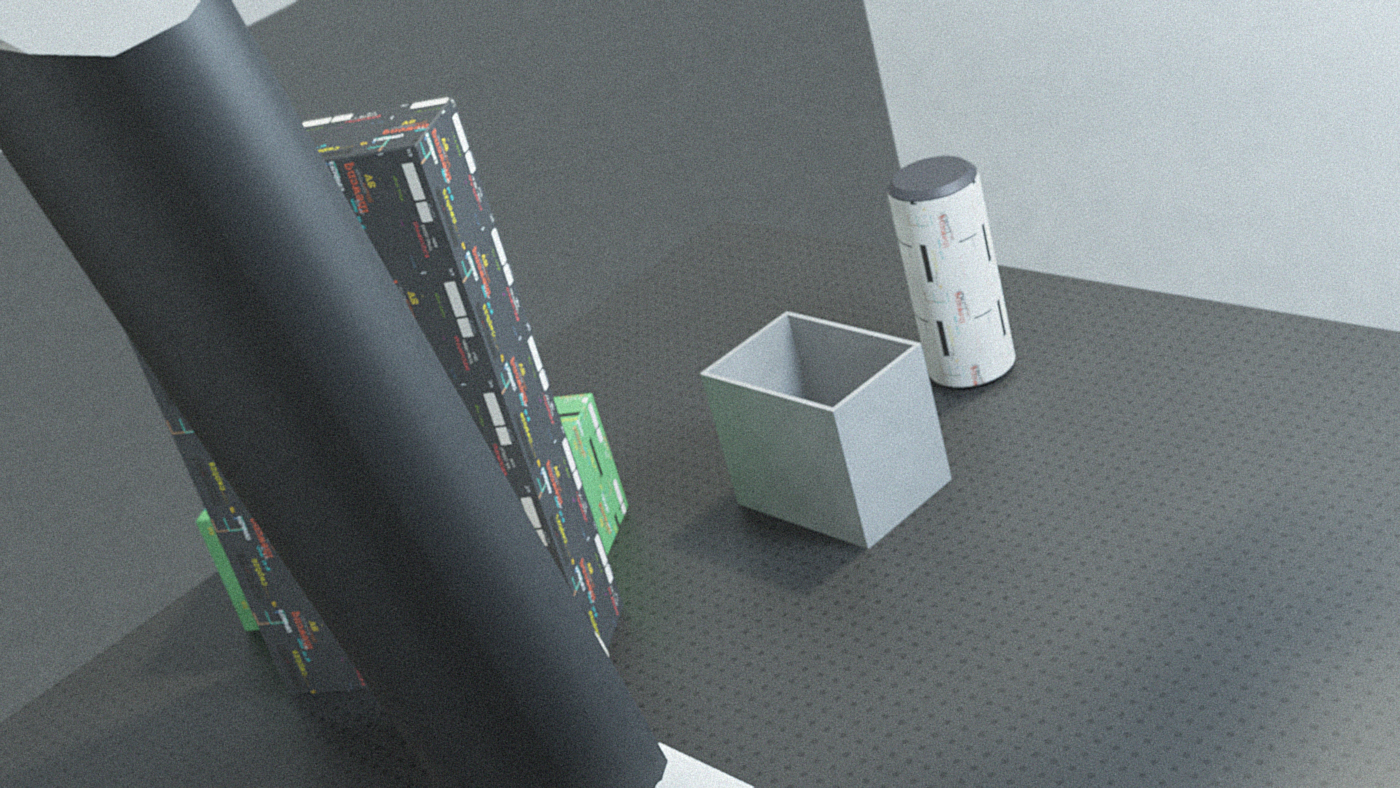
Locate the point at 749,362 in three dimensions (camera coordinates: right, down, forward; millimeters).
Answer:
(28, -18, 1109)

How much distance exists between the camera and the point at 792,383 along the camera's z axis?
3.732ft

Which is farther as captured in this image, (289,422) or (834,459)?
(834,459)

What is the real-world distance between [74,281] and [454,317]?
370.8cm

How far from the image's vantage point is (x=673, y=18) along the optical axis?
4921mm

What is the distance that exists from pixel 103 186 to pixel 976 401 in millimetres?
728

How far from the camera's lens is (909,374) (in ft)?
3.45

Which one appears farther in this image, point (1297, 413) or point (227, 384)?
point (1297, 413)

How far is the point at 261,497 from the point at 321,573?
0.105ft

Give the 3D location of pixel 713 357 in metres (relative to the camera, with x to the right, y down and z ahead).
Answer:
(0.009, -0.024, 1.291)

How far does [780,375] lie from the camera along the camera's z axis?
3.704 ft

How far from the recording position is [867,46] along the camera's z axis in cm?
440.7

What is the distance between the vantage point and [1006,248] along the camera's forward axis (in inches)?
63.13

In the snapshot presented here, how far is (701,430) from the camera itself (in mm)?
1213

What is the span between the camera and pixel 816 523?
1082 millimetres

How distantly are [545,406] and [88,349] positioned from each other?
10.717 ft

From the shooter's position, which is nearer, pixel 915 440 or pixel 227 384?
pixel 227 384
